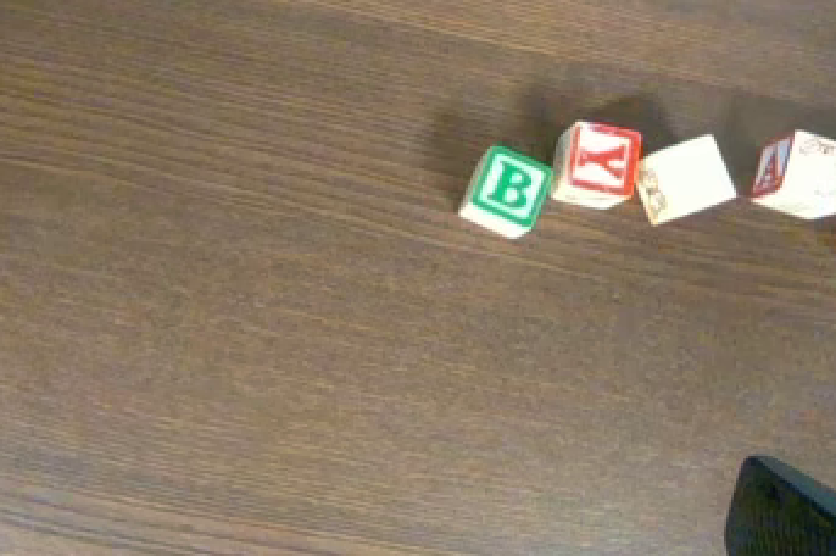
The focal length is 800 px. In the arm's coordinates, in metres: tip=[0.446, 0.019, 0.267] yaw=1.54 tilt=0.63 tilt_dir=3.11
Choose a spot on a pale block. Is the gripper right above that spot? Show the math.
Pale block: pixel (683, 179)
Where the gripper would land: (341, 402)
Gap right in the image ~ 0.151 m
Gap up in the image ~ 0.099 m
Image right, in the arm's axes = (cos(yaw), sin(yaw)) = (cos(1.54), sin(1.54)) = (0.031, 1.000)
Image up, in the arm's axes = (-sin(yaw), cos(yaw)) = (-1.000, 0.031)
Move = gap right * image right + gap up * image up = 0.151 * (0.031, 1.000) + 0.099 * (-1.000, 0.031) = (-0.094, 0.154) m
New position = tip + move = (0.446, 0.019) + (-0.094, 0.154) = (0.352, 0.173) m
Distance to move = sqrt((-0.094)**2 + 0.154**2) = 0.180 m
Lined up (within 0.02 m)? 0.180 >= 0.02, so no
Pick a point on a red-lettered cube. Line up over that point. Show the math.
Red-lettered cube: pixel (593, 159)
Where the gripper would land: (341, 402)
Gap right in the image ~ 0.111 m
Gap up in the image ~ 0.107 m
Image right, in the arm's axes = (cos(yaw), sin(yaw)) = (cos(1.54), sin(1.54)) = (0.031, 1.000)
Image up, in the arm's axes = (-sin(yaw), cos(yaw)) = (-1.000, 0.031)
Move = gap right * image right + gap up * image up = 0.111 * (0.031, 1.000) + 0.107 * (-1.000, 0.031) = (-0.104, 0.114) m
New position = tip + move = (0.446, 0.019) + (-0.104, 0.114) = (0.342, 0.133) m
Distance to move = sqrt((-0.104)**2 + 0.114**2) = 0.154 m
Lined up already (within 0.02 m)? 0.154 >= 0.02, so no
